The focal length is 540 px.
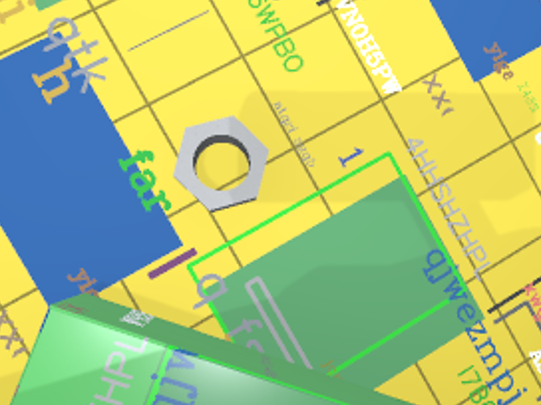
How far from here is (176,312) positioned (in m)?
0.172

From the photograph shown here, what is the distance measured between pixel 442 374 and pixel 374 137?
0.274ft

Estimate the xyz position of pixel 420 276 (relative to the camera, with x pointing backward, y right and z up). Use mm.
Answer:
(-178, 51, -25)

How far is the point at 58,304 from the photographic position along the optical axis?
0.141 meters

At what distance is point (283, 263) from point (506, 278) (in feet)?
0.255

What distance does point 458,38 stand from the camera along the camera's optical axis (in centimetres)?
18.5

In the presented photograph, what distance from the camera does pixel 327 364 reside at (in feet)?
0.571

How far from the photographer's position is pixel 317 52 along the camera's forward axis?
0.595 ft

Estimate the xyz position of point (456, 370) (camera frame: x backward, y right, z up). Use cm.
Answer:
(-17.7, 6.4, -5.7)

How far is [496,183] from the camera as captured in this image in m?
0.182

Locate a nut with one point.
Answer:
(219,135)

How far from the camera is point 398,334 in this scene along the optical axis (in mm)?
176

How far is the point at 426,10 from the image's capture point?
0.608 feet
